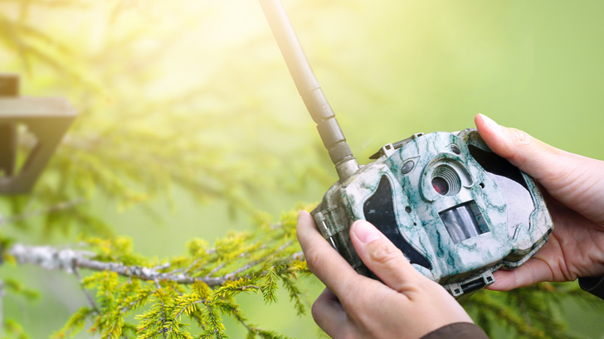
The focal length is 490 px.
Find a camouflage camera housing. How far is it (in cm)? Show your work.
Pixel: (440, 210)
Edges: (324, 195), (552, 221)
Size in the image = sqrt((552 - 324)**2 + (221 - 195)**2) = 229 px
Actual size ~ 14.0 cm
Depth = focal length * actual size / size in the image = 490 * 14.0 / 229 = 30.0 cm
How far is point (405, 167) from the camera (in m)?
0.30
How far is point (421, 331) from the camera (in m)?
0.26
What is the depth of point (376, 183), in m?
0.30
